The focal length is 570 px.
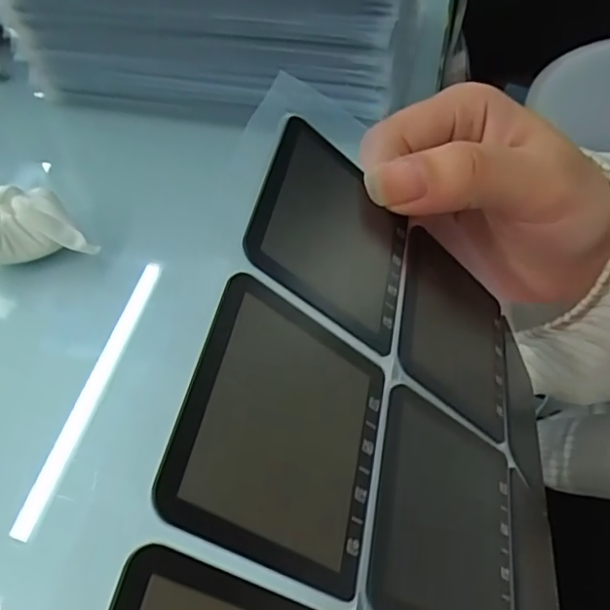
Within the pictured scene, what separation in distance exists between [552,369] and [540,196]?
0.325ft

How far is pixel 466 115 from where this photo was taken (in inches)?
7.80

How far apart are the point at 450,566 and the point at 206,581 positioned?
2.76 inches

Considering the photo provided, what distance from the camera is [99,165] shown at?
0.499 meters

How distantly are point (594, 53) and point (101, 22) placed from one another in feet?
2.496

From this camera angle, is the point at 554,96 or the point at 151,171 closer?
the point at 151,171

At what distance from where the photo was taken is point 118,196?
0.520 meters

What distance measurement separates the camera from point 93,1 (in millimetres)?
376

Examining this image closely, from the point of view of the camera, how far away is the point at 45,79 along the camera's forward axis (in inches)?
17.19

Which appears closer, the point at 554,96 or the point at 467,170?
the point at 467,170

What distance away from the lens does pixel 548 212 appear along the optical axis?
0.600 feet

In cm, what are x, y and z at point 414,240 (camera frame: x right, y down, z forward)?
(3.6, -2.1, 18.7)

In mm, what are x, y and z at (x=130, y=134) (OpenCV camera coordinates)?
(-145, -141, 466)

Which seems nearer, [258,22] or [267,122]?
[258,22]

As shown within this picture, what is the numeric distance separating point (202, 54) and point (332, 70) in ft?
0.299

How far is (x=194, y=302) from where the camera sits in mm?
603

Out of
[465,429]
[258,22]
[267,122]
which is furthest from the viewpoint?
[267,122]

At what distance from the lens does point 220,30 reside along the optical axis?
0.369 m

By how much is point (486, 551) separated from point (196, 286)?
0.479m

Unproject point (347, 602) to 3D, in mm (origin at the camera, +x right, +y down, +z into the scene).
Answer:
(8, 60, 114)

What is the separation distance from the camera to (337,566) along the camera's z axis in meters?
0.116

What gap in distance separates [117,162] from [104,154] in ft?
0.040

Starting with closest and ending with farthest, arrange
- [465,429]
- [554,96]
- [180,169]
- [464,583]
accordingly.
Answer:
[464,583] < [465,429] < [180,169] < [554,96]
